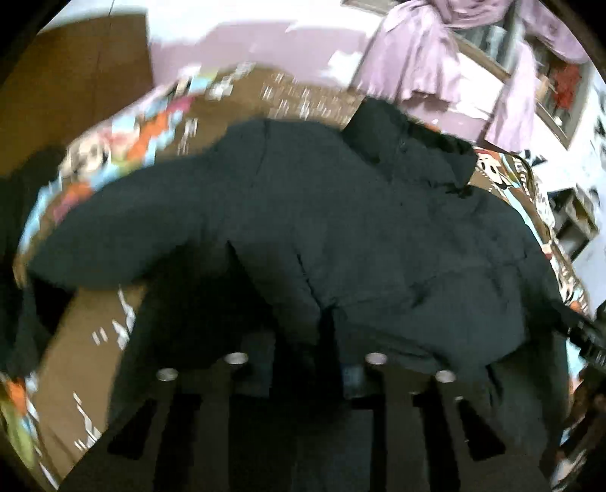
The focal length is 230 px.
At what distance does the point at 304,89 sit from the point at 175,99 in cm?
41.1

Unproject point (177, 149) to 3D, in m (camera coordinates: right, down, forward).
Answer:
(-0.243, -0.202, 0.364)

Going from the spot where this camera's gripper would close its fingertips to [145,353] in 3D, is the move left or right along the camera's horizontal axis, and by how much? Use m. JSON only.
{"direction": "left", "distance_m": 0.089}

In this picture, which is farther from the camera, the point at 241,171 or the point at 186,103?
the point at 186,103

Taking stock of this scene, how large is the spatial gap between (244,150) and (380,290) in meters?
0.195

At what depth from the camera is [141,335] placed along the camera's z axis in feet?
0.353

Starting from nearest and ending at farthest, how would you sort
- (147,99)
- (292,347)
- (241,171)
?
(292,347) → (241,171) → (147,99)

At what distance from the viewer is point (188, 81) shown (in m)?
0.567

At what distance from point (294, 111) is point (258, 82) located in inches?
11.23

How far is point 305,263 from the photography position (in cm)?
16.8

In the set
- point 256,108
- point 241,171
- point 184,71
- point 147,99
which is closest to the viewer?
point 241,171

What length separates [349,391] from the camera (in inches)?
2.50

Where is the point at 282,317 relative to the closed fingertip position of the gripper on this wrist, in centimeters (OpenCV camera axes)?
(-1.2, 0.2, 0.4)

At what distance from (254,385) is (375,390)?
3.9 centimetres

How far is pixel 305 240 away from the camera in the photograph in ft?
0.588

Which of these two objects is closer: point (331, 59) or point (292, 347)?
point (292, 347)

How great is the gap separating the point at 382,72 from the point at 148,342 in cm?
106.9

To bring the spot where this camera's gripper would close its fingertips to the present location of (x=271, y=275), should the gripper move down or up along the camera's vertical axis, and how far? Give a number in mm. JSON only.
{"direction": "up", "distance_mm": 21}

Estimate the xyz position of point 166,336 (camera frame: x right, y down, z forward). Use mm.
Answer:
(-79, 47, 111)

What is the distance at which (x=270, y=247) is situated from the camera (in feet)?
0.548

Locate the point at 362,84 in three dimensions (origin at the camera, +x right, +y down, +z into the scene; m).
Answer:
(0.243, -0.710, 0.759)

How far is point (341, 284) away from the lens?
0.549 ft

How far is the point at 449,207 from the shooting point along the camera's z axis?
0.295m

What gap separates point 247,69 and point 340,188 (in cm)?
69.2

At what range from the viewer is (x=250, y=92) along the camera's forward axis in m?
0.505

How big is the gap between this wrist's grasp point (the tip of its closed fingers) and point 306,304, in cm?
1.4

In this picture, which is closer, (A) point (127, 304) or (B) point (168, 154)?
(A) point (127, 304)
